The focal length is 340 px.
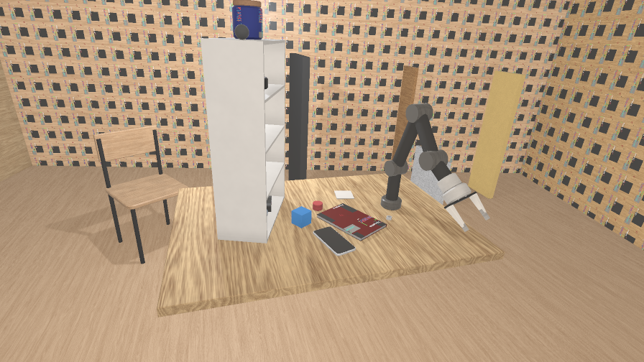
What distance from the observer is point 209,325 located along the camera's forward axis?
193.7 centimetres

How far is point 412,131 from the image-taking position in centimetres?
118.7

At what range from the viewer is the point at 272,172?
4.062ft

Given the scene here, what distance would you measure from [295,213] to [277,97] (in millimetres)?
426

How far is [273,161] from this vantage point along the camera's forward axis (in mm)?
1341

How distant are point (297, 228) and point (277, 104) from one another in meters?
0.454

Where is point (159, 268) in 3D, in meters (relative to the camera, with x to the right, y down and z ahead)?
(-1.127, 0.605, 2.376)

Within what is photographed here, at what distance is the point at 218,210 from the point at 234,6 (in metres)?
0.598

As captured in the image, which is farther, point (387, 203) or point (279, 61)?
point (387, 203)

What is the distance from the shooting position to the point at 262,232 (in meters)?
1.083

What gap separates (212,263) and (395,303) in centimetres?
151.2

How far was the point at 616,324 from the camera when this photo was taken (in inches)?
82.44

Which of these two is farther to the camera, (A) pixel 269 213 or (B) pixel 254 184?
(A) pixel 269 213

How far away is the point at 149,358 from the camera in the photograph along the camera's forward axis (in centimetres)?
172.8

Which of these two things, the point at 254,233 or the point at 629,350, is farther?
the point at 629,350

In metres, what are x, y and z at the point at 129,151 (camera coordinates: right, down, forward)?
(-1.402, -0.212, 2.502)

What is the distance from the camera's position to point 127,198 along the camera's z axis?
7.606ft
